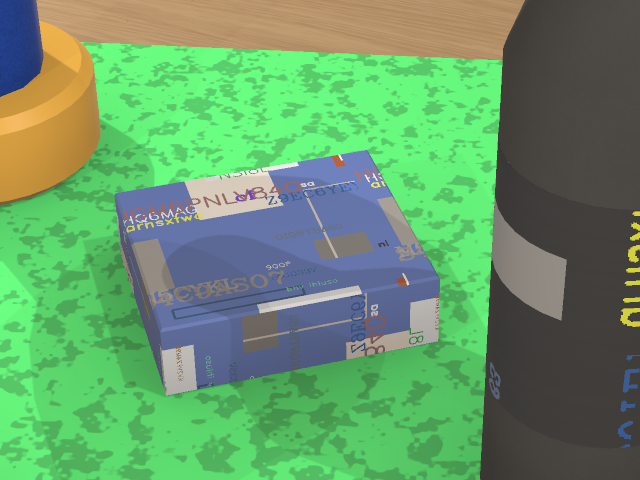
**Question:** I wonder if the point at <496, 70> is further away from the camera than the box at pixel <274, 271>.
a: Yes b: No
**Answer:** a: Yes

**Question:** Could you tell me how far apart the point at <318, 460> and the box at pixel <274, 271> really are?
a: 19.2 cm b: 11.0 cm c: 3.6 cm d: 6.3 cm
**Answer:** d: 6.3 cm

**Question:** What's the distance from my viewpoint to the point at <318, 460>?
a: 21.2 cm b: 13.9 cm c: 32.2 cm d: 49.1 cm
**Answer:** d: 49.1 cm

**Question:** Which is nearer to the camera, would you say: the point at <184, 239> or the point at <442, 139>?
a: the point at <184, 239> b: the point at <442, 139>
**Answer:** a: the point at <184, 239>

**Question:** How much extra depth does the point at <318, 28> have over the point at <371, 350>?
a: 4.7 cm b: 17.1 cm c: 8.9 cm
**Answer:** b: 17.1 cm

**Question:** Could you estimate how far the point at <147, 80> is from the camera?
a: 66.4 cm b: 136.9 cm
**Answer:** a: 66.4 cm

